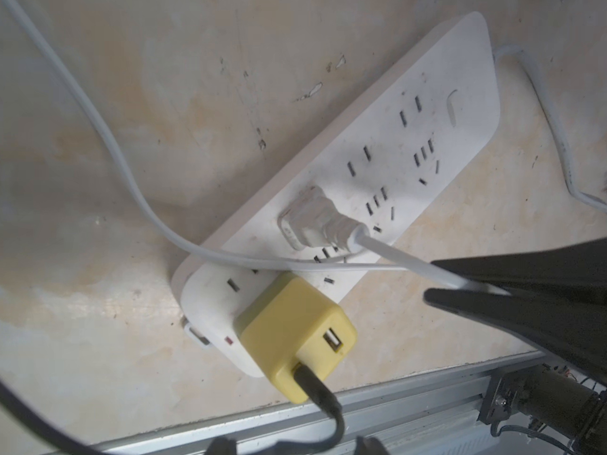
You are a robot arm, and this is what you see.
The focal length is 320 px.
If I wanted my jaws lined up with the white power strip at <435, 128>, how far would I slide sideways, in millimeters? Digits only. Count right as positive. 91
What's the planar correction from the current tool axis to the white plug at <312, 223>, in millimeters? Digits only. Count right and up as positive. [14, 35]
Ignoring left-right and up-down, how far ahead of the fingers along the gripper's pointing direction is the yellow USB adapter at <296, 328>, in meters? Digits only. 0.048
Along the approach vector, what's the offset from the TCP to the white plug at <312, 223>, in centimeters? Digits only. 7.6
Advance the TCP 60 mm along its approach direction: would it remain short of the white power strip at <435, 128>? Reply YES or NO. YES
